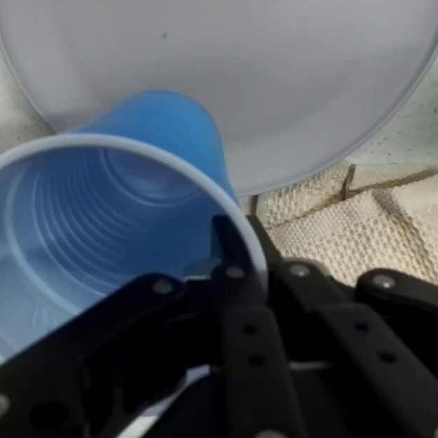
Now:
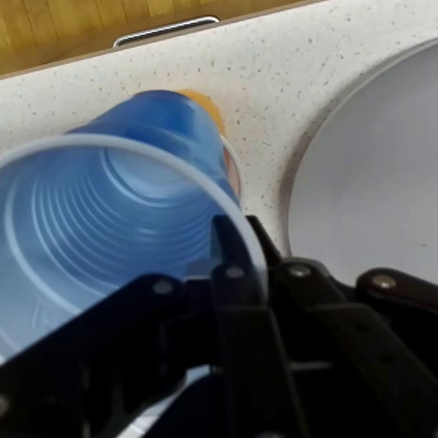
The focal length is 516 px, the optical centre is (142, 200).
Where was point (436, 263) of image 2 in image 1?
[202, 35]
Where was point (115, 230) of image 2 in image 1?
moved
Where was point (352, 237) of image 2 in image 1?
out of view
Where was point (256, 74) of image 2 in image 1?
out of view
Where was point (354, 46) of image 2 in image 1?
out of view
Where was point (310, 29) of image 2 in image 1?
out of view
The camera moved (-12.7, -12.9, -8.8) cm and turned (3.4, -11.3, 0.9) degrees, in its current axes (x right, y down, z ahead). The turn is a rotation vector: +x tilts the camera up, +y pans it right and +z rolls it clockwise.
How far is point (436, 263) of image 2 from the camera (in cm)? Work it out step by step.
Match in image 1: (202, 35)
Lens distortion: small
Without the rotation = (202, 35) rotated by (-3.4, 11.3, -0.9) degrees = (304, 60)
Shift in y = 60 - 263 = -203 px
Pixels from centre = 60 - 200 = -140 px
Depth = (focal length · move down - pixels from centre · move ahead) / shift = (516 · (-12.9) - (-140) · (-8.8)) / (-203) = (-6656.4 - 1232) / (-203) = -7888.4 / (-203) = 38.9 cm
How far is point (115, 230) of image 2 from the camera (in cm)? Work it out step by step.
Match in image 1: it moved, so can't triangulate
Depth ≈ 22.7 cm
